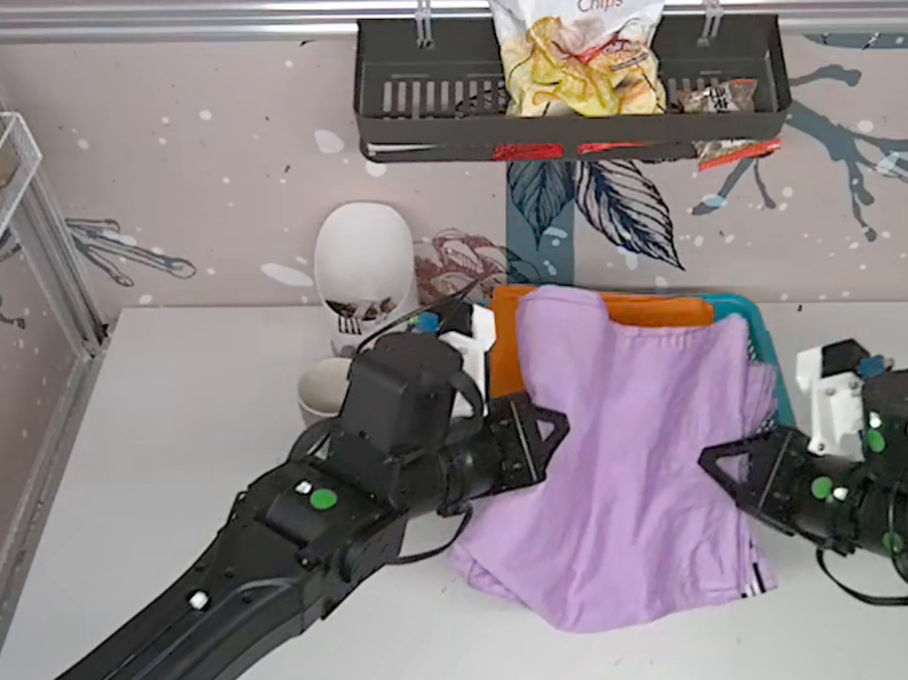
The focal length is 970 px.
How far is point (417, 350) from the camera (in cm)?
60.6
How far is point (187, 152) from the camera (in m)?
1.105
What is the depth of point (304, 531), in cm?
55.1
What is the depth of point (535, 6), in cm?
84.1
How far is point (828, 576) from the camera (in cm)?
66.9
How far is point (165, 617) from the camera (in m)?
0.497
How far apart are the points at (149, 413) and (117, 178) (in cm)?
27.9
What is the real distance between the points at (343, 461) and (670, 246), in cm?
73.3
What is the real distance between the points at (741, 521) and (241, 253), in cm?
75.3
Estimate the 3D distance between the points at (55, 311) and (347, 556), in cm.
83.2
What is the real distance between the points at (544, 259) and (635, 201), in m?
0.136
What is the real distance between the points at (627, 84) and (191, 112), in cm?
49.2
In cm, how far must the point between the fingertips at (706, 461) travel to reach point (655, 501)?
5.4
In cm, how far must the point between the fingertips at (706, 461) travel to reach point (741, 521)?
6.2
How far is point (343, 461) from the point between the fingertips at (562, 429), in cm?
22.6
